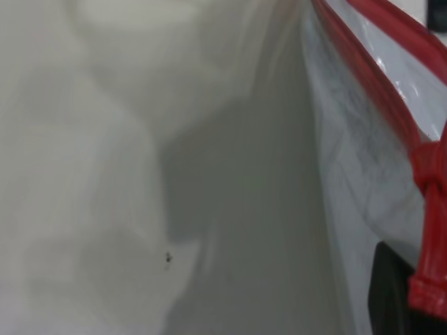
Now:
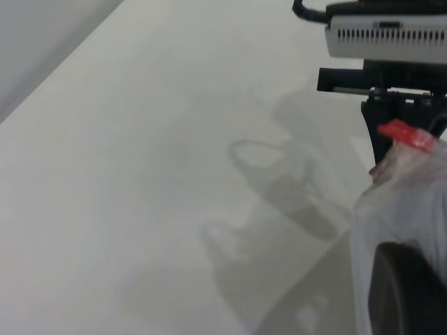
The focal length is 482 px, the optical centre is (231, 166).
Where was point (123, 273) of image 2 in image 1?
out of view
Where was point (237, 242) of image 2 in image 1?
[105, 29]
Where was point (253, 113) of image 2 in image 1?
out of view
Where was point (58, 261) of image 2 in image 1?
out of view
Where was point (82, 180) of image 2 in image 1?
out of view
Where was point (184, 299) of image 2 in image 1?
[23, 108]
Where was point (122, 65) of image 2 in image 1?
out of view
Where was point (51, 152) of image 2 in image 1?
out of view
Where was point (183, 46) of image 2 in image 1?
out of view
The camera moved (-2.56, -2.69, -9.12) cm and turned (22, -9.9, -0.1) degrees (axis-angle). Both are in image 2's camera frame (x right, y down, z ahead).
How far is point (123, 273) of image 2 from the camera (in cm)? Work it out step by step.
Match in image 1: out of view, so can't triangulate
Depth by eye ≈ 33.5 cm
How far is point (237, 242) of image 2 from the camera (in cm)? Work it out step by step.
Match in image 1: (105, 29)
Lens distortion: small
Without the rotation = (105, 29) rotated by (-22, 9.9, 0.1) degrees = (195, 219)
Parallax in x = 195 − 237 = -42 px
Pixels from centre = 195 − 231 = -36 px
Depth = (focal length × move right − pixels from centre × move ahead) ÷ parallax = (482 × (-2.56) − (-36) × (-9.12)) ÷ (-42) = (-1233.92 − 328.32) ÷ (-42) = -1562.24 ÷ (-42) = 37.2 cm
